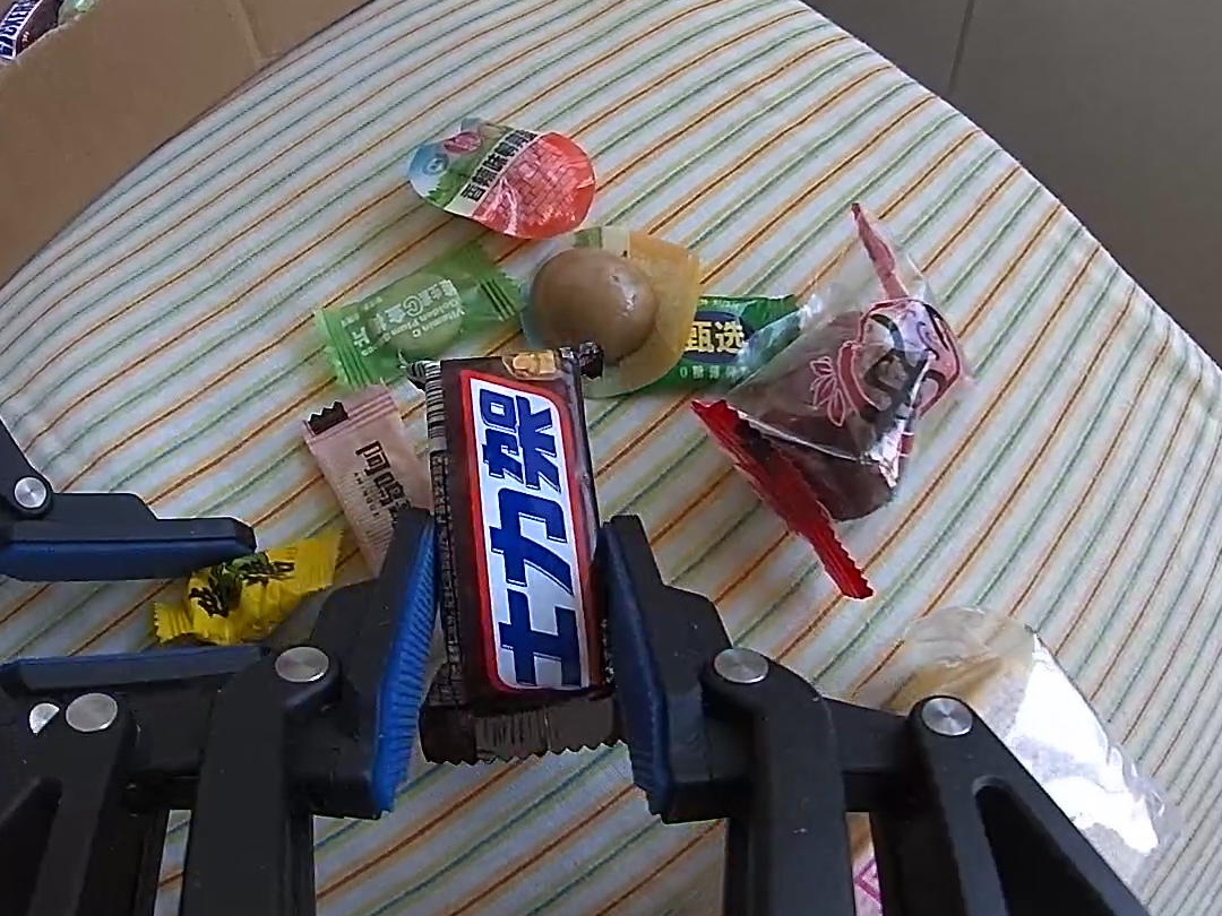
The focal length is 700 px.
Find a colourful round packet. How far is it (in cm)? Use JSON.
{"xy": [516, 181], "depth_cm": 16.1}
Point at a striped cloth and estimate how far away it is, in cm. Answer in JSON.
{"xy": [1101, 492], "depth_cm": 13.0}
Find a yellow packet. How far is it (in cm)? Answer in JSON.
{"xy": [239, 599], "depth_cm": 12.4}
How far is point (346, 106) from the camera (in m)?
0.20
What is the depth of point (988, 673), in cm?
8.9
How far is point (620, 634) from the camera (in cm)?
9.4
